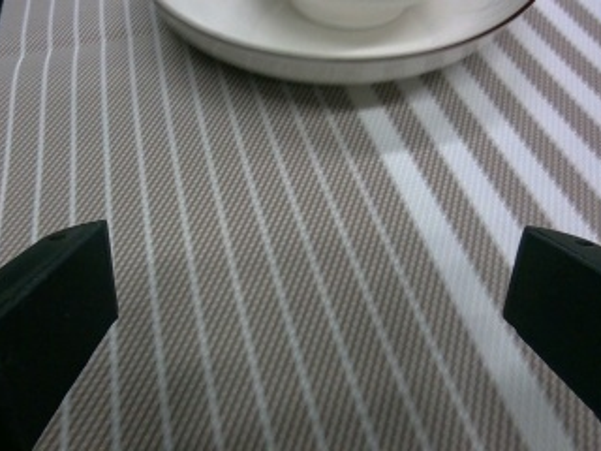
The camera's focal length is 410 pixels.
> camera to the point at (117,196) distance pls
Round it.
14 centimeters
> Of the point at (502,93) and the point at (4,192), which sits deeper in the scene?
the point at (502,93)
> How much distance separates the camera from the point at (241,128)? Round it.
16 centimeters
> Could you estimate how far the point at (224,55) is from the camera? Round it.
16 centimeters
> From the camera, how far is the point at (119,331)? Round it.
12 centimeters
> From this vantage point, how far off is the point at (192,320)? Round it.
12 centimeters
